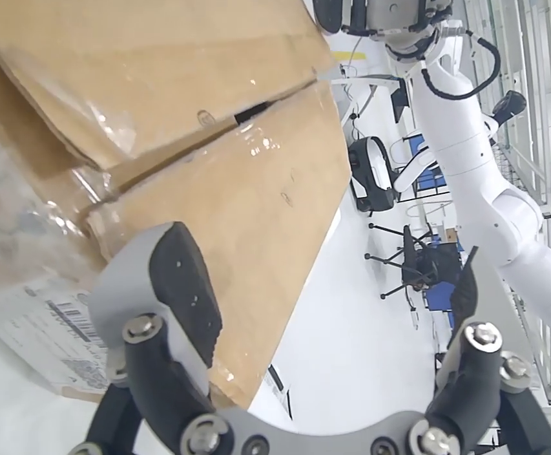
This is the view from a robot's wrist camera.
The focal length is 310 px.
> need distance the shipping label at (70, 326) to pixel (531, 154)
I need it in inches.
271 inches.
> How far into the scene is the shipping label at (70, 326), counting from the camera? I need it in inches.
6 inches.
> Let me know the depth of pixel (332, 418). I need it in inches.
79 inches.
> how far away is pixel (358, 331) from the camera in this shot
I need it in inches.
103 inches.
